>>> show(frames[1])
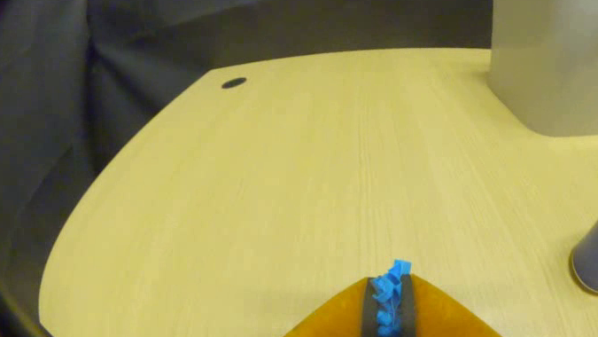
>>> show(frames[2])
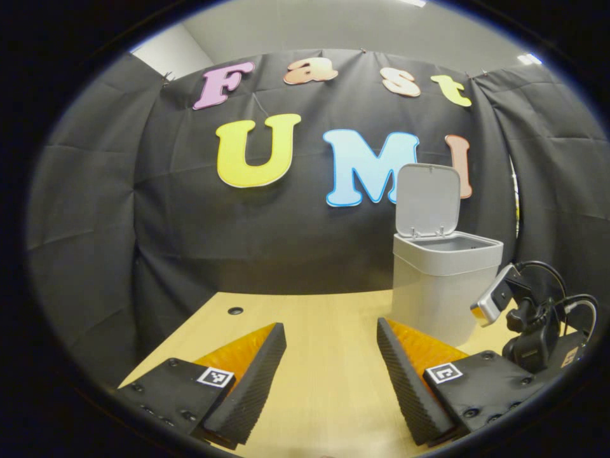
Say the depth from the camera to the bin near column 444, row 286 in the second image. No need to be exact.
About 12 inches.
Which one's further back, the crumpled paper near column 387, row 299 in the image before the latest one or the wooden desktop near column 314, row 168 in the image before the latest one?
The wooden desktop.
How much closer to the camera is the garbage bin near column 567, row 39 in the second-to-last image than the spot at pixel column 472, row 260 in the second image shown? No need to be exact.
4 inches.
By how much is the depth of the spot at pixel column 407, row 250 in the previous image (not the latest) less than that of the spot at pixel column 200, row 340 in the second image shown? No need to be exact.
10 inches.
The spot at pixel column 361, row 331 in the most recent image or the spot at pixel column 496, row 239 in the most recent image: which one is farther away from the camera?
The spot at pixel column 496, row 239 in the most recent image.
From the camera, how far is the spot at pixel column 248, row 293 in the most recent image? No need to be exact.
About 32 inches.
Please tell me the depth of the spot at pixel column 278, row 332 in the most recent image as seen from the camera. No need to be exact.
About 5 inches.
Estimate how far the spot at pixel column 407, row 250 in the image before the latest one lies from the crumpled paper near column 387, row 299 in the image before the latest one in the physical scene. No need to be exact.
About 4 inches.
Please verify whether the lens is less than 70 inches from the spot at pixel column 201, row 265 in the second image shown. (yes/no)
Yes.
